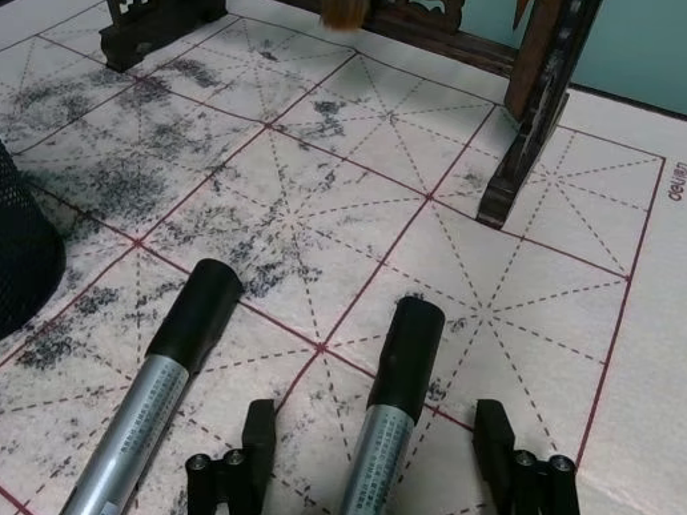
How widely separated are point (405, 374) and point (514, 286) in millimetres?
78

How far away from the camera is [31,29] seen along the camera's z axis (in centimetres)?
36.6

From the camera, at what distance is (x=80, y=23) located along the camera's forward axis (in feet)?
1.223

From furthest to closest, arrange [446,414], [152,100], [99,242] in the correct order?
[152,100]
[99,242]
[446,414]

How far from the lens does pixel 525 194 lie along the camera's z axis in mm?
270

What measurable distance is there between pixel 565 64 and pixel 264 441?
0.192 metres

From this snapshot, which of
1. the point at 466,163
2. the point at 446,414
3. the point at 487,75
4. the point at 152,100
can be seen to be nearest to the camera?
the point at 446,414

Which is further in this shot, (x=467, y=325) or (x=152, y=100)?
(x=152, y=100)

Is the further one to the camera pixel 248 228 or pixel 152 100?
pixel 152 100

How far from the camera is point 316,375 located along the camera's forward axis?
202 mm

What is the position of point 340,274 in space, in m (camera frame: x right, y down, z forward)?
(-0.001, 0.008, 0.233)

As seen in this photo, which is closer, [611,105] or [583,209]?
[583,209]

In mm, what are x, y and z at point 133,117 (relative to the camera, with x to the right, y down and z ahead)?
(-121, -81, 303)

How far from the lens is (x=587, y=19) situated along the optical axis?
208mm

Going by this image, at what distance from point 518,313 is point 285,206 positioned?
0.119 meters

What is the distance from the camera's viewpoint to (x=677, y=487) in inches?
6.94

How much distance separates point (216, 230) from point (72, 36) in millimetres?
220

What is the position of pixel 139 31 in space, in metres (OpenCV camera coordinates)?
(-0.130, -0.145, 0.333)

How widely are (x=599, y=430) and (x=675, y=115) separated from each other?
22.7 centimetres

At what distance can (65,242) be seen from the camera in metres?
0.241

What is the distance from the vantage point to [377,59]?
349 millimetres

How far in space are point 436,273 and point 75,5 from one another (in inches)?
13.63

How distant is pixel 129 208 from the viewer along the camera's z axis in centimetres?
25.6
